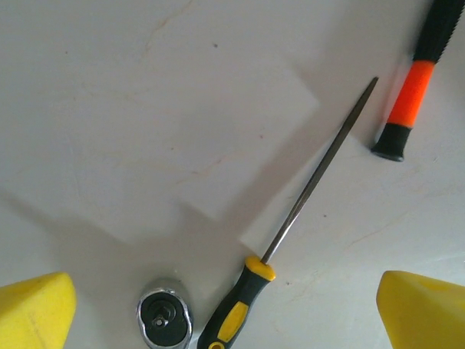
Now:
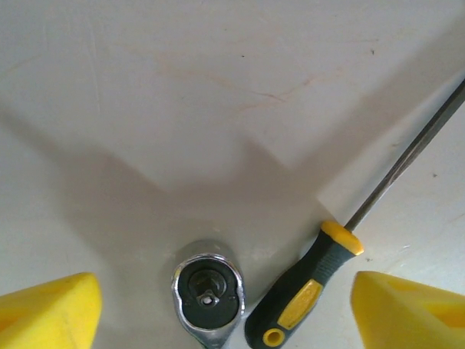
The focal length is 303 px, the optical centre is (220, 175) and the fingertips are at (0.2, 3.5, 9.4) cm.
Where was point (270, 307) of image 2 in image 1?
[212, 326]
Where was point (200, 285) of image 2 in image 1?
[156, 313]
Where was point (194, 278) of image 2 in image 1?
[151, 308]
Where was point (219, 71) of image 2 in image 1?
[157, 160]
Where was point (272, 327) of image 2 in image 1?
[213, 341]
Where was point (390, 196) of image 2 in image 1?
[294, 234]
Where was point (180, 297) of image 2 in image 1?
[143, 322]
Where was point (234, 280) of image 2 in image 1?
[181, 307]
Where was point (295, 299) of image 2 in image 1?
[228, 317]
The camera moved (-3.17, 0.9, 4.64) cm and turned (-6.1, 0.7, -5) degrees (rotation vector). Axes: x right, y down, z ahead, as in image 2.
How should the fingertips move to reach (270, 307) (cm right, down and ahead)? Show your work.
In image 1: (212, 326)
Lens distortion: small
With the camera's turn undone = (212, 326) rotated by (6.1, -0.7, 5) degrees = (198, 286)
Disparity in x = 198 - 270 = -72 px
Pixels from centre = 198 - 220 = -22 px
Depth = (focal length * move right - pixels from centre * move ahead) / disparity = (303 * (-3.17) - (-22) * 4.64) / (-72) = (-960.51 - (-102.08)) / (-72) = -858.43 / (-72) = 11.9 cm
Right of the camera = (x - centre x) * depth / focal length = (270 - 220) * 11.9 / 303 = 2.0 cm
Down from the camera = (y - centre y) * depth / focal length = (307 - 175) * 11.9 / 303 = 5.2 cm
From the fingertips = (right, down, depth) - fingertips = (2.0, 5.2, 11.9) - (0.2, 3.5, 9.4) = (1.8, 1.7, 2.5) cm
Between the fingers? no
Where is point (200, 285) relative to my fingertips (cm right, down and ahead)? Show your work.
In image 1: (156, 313)
Lens distortion: small
With the camera's turn undone = (156, 313) rotated by (6.1, -0.7, 5) degrees = (145, 270)
Disparity in x = 145 - 200 = -55 px
Pixels from centre = 145 - 220 = -75 px
Depth = (focal length * move right - pixels from centre * move ahead) / disparity = (303 * (-3.17) - (-75) * 4.64) / (-55) = (-960.51 - (-348)) / (-55) = -612.51 / (-55) = 11.1 cm
Right of the camera = (x - centre x) * depth / focal length = (200 - 220) * 11.1 / 303 = -0.7 cm
Down from the camera = (y - centre y) * depth / focal length = (285 - 175) * 11.1 / 303 = 4.0 cm
From the fingertips = (right, down, depth) - fingertips = (-0.7, 4.0, 11.1) - (0.2, 3.5, 9.4) = (-0.9, 0.5, 1.7) cm
Between the fingers? maybe
